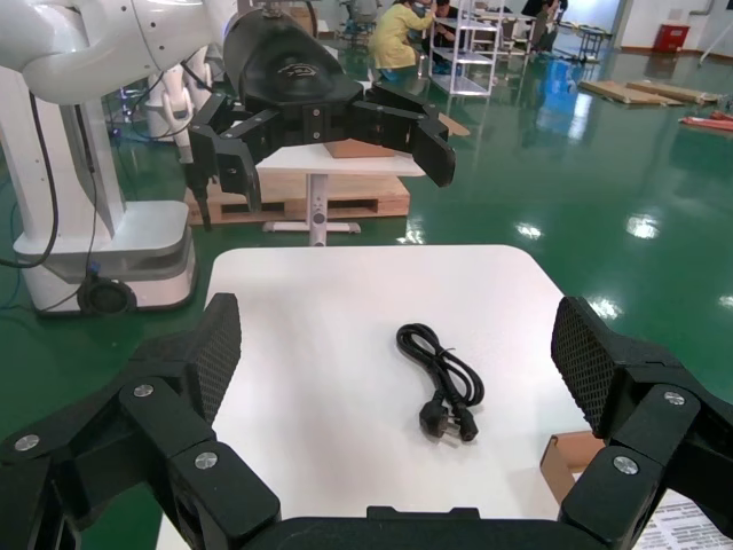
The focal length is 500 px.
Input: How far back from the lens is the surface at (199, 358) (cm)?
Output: Around 11.3cm.
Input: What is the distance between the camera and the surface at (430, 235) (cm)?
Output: Around 260.2cm.
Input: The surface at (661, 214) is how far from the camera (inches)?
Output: Around 110.5in.
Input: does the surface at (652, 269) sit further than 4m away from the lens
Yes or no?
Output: No.
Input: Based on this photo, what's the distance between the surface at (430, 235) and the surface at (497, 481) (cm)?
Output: Around 213.7cm.
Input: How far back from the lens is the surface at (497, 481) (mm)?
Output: Around 516mm.
